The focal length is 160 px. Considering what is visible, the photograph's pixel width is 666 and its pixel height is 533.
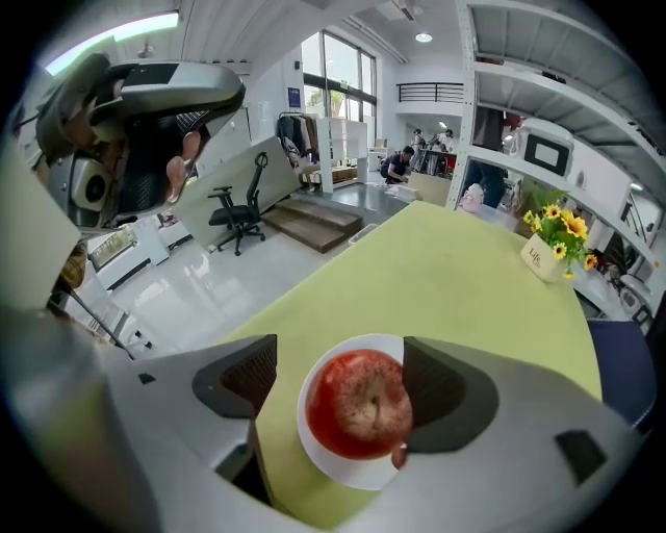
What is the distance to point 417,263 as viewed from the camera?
11.27 inches

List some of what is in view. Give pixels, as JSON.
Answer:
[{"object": "red apple", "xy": [360, 405]}, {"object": "small white plate", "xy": [343, 475]}]

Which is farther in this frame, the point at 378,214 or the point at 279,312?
the point at 378,214

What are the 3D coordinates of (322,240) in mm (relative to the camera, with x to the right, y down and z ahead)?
(-198, -222, 1705)

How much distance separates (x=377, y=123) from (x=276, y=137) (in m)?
4.490

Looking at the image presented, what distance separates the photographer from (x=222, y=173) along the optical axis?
1777 mm

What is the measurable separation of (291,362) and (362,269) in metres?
0.187

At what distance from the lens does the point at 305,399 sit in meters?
0.118

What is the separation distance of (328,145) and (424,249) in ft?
8.220

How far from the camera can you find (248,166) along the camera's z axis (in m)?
2.010

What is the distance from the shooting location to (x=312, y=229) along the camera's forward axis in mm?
1915

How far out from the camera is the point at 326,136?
6.611 feet

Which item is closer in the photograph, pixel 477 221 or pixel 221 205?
pixel 477 221

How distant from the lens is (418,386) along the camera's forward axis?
0.201 ft

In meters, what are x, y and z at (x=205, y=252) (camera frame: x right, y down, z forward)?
(-1.908, -0.123, 1.818)

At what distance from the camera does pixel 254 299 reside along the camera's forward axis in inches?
48.87

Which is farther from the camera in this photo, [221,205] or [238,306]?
[221,205]

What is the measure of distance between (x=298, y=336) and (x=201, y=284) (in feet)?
6.172
